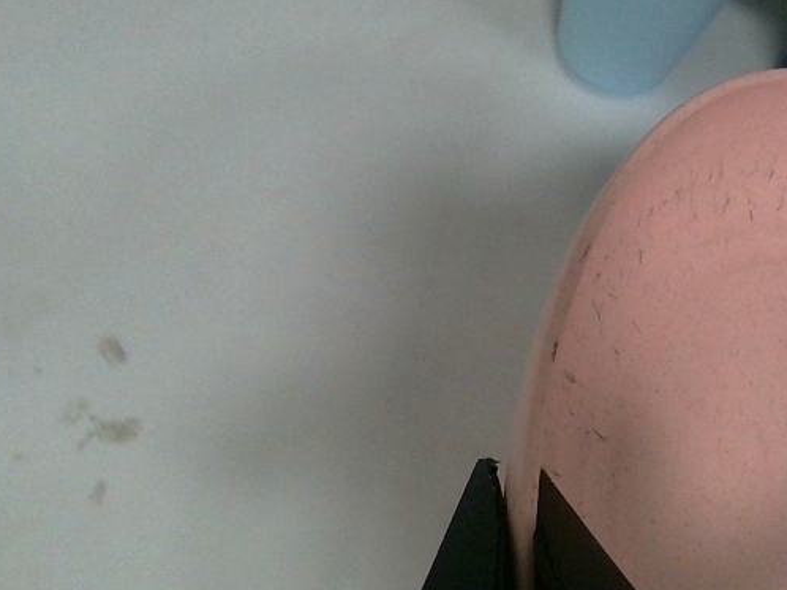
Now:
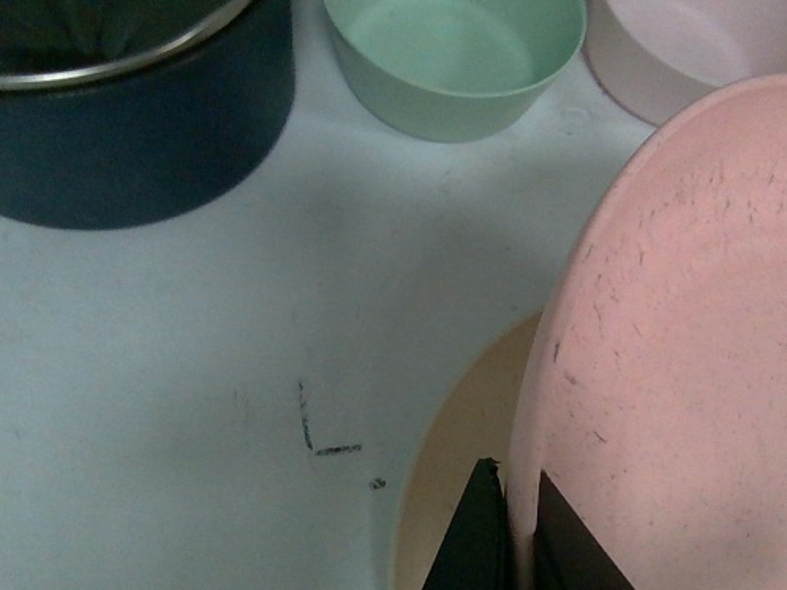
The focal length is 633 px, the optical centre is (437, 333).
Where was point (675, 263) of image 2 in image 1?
moved
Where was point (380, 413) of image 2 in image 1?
out of view
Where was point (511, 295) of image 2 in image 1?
out of view
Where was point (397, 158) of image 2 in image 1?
out of view
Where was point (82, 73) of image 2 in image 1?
out of view
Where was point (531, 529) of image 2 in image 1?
on the gripper
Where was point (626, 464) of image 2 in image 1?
moved
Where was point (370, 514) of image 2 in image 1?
out of view
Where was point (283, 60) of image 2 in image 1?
out of view
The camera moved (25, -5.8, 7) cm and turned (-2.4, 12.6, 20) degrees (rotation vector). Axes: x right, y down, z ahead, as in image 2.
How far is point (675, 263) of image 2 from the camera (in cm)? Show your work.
Match in image 1: it moved, so can't triangulate
Estimated depth ~ 14.5 cm
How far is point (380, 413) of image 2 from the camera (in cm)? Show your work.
Match in image 1: out of view, so can't triangulate
Estimated depth ~ 24.3 cm
